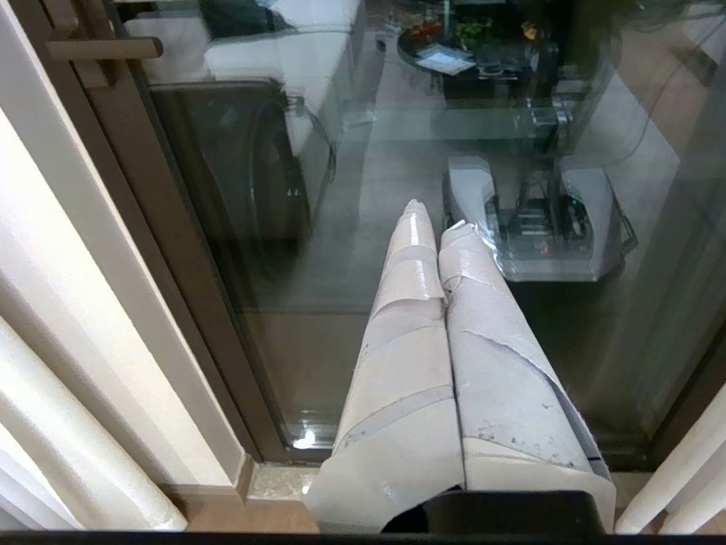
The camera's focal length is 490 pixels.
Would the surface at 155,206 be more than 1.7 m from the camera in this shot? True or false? false
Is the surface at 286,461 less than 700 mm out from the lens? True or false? false
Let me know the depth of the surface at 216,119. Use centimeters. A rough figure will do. about 64 cm
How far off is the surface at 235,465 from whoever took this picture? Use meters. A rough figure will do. about 1.11 m
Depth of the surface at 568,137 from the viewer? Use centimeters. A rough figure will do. about 60 cm
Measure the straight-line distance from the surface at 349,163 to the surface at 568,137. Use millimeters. about 282 mm
